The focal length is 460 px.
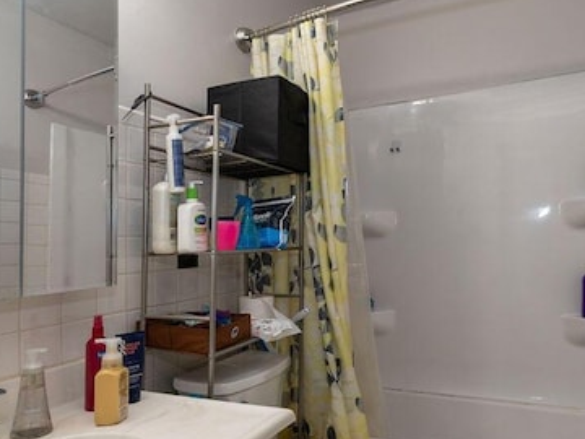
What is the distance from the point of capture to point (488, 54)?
2185mm

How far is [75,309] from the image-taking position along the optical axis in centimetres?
107

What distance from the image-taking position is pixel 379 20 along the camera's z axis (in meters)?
2.41

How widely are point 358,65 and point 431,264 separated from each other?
1107 mm

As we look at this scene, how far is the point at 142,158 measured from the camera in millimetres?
1291

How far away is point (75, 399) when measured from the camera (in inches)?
41.4

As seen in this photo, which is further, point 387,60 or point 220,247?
point 387,60

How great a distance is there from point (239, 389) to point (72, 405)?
1.42ft

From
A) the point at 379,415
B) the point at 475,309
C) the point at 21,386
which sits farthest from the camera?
the point at 475,309

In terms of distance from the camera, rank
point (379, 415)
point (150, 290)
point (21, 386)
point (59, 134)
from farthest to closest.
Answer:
point (379, 415), point (150, 290), point (59, 134), point (21, 386)

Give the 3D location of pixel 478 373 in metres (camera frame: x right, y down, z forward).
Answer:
(0.85, 0.70, 2.11)

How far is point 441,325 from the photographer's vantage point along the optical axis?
2192 mm

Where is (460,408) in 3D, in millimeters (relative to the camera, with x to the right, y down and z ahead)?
(763, 867, 2095)

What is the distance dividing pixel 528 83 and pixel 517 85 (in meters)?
0.04

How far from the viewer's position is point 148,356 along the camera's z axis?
4.27 ft

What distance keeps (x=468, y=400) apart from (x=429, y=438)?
0.25 metres

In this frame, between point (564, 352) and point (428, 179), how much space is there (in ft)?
3.10

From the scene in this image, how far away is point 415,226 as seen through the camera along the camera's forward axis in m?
2.28

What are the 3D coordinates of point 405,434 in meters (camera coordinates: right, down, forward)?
(0.53, 1.02, 2.15)

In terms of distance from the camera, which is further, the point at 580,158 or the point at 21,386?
the point at 580,158

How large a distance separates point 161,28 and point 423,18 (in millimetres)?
1431

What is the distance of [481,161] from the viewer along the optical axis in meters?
2.16

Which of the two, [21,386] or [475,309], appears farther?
[475,309]
